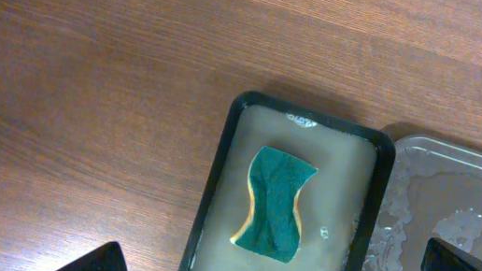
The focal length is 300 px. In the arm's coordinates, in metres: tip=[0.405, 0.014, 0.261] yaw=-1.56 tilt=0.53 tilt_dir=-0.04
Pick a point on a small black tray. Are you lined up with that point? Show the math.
Small black tray: at (251, 98)
Going straight down, the gripper lands at: (268, 196)
Error right in the picture ≈ -0.021 m
Error up in the picture ≈ 0.113 m
Picture right, in the arm's axes = (cos(yaw), sin(yaw)) = (cos(-1.56), sin(-1.56)) = (0.011, -1.000)
Picture up, in the arm's axes = (-sin(yaw), cos(yaw)) = (1.000, 0.011)
Move = error right * picture right + error up * picture up = -0.021 * (0.011, -1.000) + 0.113 * (1.000, 0.011) = (0.113, 0.022) m
New position = tip + move = (0.405, 0.014) + (0.113, 0.022) = (0.518, 0.036) m
Distance to move = sqrt(0.113^2 + 0.022^2) = 0.115 m
Lined up (within 0.02 m)? 0.115 >= 0.02, so no
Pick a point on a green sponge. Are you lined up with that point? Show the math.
Green sponge: at (268, 235)
Going straight down, the gripper lands at: (268, 196)
Error right in the picture ≈ 0.001 m
Error up in the picture ≈ -0.041 m
Picture right, in the arm's axes = (cos(yaw), sin(yaw)) = (cos(-1.56), sin(-1.56)) = (0.011, -1.000)
Picture up, in the arm's axes = (-sin(yaw), cos(yaw)) = (1.000, 0.011)
Move = error right * picture right + error up * picture up = 0.001 * (0.011, -1.000) + (-0.041) * (1.000, 0.011) = (-0.041, -0.001) m
New position = tip + move = (0.405, 0.014) + (-0.041, -0.001) = (0.364, 0.013) m
Distance to move = sqrt((-0.041)^2 + (-0.001)^2) = 0.041 m
Lined up (within 0.02 m)? 0.041 >= 0.02, so no
